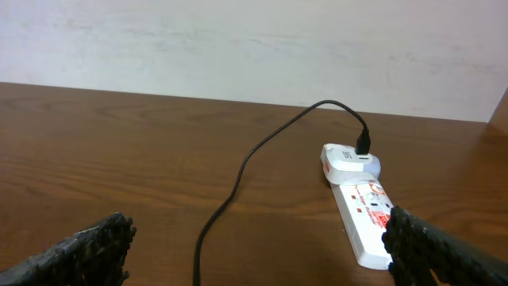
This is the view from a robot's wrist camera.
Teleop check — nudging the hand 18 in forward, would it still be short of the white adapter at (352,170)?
No
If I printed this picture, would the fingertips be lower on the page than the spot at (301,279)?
No
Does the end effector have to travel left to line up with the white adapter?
No
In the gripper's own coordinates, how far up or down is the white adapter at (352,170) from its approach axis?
Down 3.8 in
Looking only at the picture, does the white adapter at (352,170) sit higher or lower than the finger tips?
Higher
